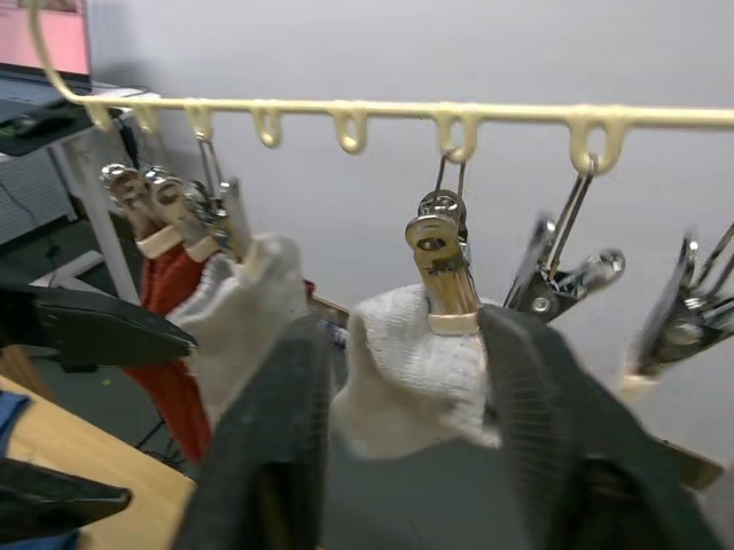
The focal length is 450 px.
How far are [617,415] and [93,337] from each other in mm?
165

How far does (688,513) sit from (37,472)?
0.187m

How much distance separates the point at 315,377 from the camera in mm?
74

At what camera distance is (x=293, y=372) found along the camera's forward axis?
73 millimetres

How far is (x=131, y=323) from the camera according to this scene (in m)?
0.159

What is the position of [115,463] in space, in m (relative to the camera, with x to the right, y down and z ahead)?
(-0.192, 0.146, 0.337)

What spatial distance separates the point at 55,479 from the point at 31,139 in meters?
0.897

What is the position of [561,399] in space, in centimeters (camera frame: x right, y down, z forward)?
(3.0, 1.9, 6.8)

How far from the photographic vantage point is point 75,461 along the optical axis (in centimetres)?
33.7

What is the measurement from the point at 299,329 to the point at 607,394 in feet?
0.177

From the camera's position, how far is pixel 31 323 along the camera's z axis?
0.522 ft

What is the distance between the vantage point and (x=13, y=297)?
0.156 metres

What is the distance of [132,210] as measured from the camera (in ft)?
0.777

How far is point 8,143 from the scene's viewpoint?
804 mm

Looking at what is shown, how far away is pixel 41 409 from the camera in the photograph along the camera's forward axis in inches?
14.45

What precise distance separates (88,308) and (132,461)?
9.45 inches

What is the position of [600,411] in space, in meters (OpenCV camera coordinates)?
(0.035, 0.021, 0.066)
